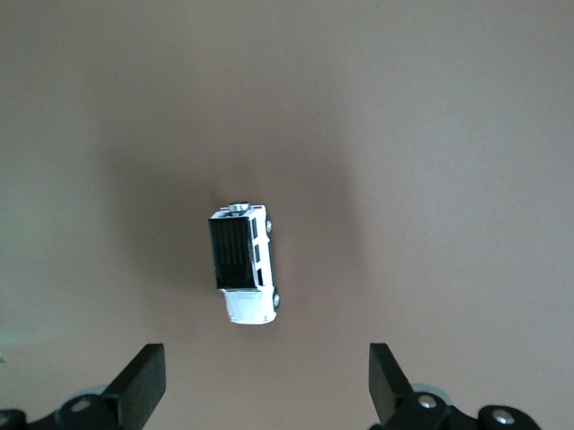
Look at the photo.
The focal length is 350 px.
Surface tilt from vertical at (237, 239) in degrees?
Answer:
87
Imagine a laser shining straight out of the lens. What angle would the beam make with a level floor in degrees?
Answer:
74
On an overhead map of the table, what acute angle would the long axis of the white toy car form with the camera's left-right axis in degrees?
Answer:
84
